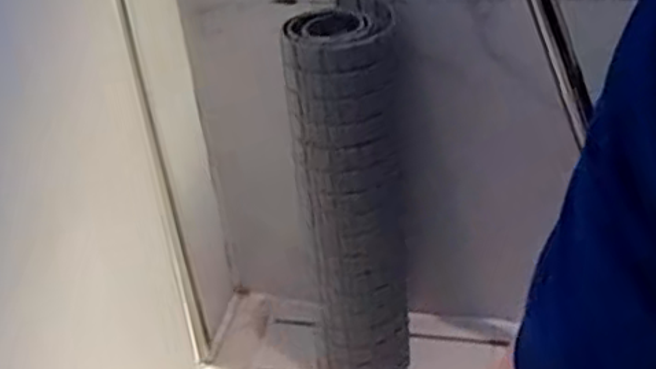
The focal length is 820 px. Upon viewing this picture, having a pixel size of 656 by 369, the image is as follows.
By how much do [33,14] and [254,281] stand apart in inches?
16.44

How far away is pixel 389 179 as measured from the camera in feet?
2.331

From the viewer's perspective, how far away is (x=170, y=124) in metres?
0.828

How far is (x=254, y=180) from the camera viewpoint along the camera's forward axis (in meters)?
0.915

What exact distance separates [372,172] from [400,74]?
87 millimetres

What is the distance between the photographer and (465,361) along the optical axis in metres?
0.853

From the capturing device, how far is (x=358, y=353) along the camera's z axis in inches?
31.15

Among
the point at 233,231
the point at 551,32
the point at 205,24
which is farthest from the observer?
the point at 233,231

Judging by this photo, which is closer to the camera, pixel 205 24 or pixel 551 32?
pixel 551 32

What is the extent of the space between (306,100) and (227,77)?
198 mm

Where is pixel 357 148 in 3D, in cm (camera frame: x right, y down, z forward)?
(2.4, -3.0, 67.5)

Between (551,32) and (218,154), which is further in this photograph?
(218,154)

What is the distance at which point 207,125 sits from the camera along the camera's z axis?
84.9 centimetres

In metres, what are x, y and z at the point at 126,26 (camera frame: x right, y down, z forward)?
(-0.182, -0.143, 0.732)

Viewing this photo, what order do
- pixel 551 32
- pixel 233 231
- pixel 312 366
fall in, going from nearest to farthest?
pixel 551 32 → pixel 312 366 → pixel 233 231

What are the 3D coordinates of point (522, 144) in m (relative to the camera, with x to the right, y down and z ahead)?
(0.182, -0.037, 0.763)

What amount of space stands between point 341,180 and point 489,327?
0.933 ft

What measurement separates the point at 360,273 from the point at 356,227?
0.053 m

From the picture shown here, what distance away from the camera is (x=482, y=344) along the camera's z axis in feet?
2.820

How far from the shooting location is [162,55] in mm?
773

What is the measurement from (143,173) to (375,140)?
286mm

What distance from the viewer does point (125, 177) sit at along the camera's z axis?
842 mm
